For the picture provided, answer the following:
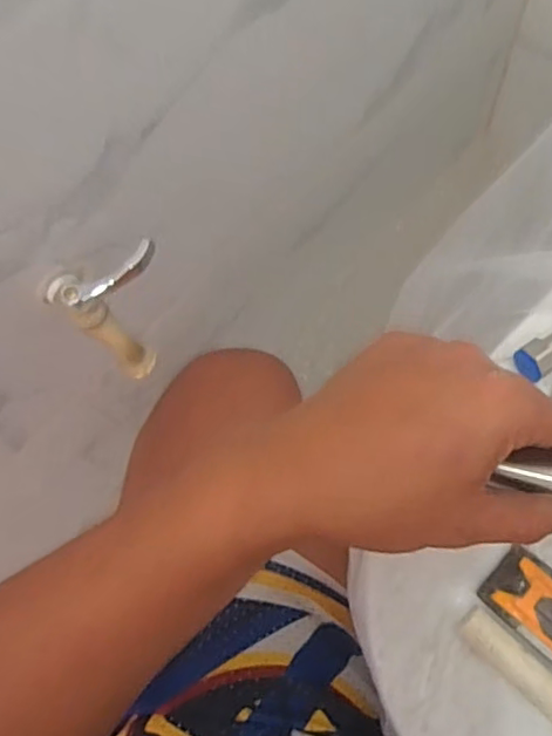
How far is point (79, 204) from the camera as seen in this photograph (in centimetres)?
44.2

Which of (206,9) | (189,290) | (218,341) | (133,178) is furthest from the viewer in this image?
(218,341)

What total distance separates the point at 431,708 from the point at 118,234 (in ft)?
1.211

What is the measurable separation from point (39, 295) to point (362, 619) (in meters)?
0.292

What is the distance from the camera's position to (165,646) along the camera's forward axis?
28.5cm

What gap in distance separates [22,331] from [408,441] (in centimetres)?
32.9

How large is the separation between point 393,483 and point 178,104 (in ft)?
1.026

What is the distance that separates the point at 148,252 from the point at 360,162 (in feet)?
1.085

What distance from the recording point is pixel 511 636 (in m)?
0.346

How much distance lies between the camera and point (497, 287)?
1.342 feet

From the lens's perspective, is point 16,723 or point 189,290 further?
point 189,290

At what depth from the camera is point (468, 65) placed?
72.3 centimetres

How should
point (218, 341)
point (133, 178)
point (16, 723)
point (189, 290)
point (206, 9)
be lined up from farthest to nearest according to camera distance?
point (218, 341), point (189, 290), point (133, 178), point (206, 9), point (16, 723)

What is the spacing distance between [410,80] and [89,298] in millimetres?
394

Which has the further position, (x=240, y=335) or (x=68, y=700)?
(x=240, y=335)

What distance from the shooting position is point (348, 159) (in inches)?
26.74

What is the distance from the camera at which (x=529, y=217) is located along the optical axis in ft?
1.487

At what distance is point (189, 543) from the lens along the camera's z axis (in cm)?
25.3

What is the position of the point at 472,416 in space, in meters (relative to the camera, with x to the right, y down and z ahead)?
(0.073, 0.018, 0.241)

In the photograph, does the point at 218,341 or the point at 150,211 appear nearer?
the point at 150,211

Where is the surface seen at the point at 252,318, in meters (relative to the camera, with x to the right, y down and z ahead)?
(-0.020, -0.050, 0.749)

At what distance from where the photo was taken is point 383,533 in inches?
9.82

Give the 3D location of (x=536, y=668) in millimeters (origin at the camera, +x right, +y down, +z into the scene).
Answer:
(141, 163, 339)
